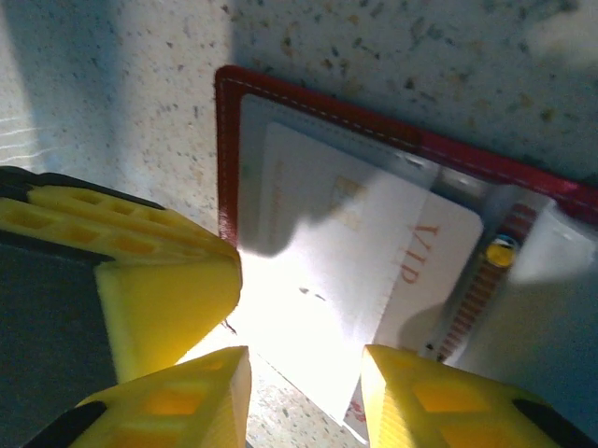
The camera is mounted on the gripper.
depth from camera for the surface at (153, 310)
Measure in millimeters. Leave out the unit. 84
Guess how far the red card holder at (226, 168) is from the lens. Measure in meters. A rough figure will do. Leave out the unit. 0.11
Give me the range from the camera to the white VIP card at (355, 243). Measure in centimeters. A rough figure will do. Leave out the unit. 9
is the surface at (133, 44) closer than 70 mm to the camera no
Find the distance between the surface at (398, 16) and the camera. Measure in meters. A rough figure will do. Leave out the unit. 0.07
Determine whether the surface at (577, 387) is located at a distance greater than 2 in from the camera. yes
